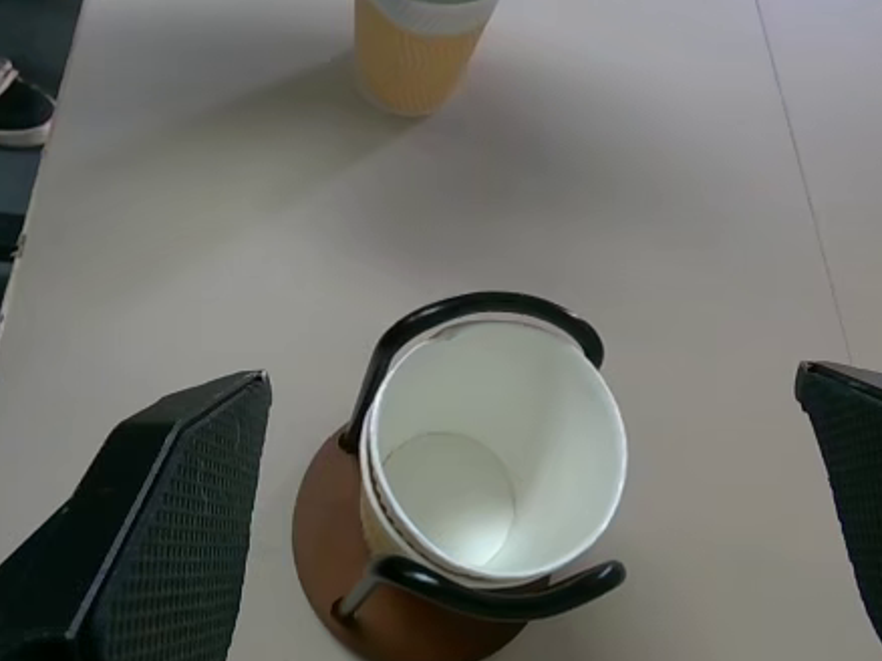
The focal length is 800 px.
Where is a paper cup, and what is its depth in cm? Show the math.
Pixel: (415, 31)
Edge pixels: (355, 3), (496, 3)
Size in pixels = 496 - 355 = 141 px
Physical size ≈ 6.1 cm
Depth = focal length * physical size / size in pixels = 800 * 6.1 / 141 = 34.6 cm
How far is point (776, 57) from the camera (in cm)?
49.3
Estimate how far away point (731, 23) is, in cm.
49.6
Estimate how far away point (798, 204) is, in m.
0.443
